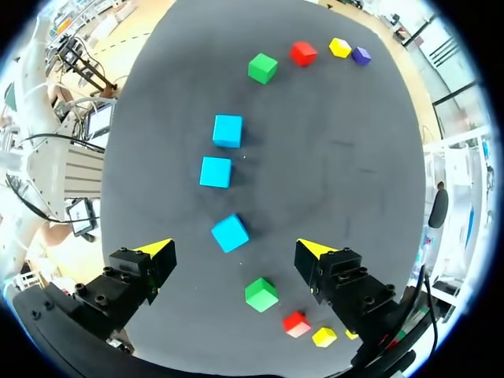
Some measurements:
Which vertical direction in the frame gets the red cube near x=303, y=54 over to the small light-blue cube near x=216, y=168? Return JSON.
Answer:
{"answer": "down"}
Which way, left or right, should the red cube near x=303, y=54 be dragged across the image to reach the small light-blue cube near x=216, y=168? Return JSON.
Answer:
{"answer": "left"}
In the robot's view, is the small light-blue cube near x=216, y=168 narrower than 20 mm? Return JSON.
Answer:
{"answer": false}
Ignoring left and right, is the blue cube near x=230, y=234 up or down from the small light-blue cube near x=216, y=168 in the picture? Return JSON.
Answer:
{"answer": "down"}
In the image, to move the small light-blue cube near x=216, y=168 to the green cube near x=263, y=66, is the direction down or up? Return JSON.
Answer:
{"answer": "up"}
